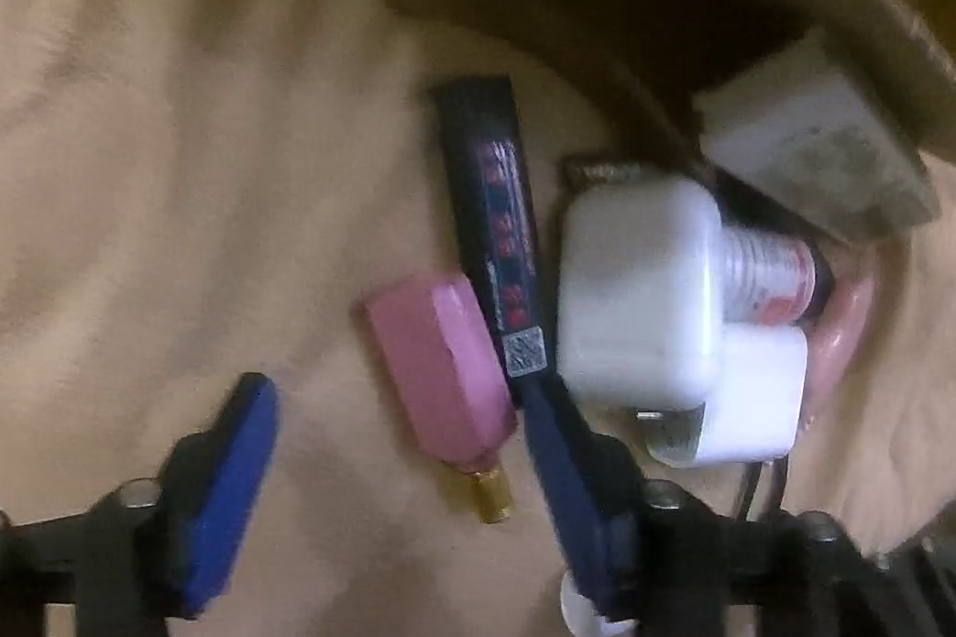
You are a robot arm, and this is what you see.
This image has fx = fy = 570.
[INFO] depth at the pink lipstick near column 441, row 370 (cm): 9.6
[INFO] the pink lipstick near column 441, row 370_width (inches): 0.7
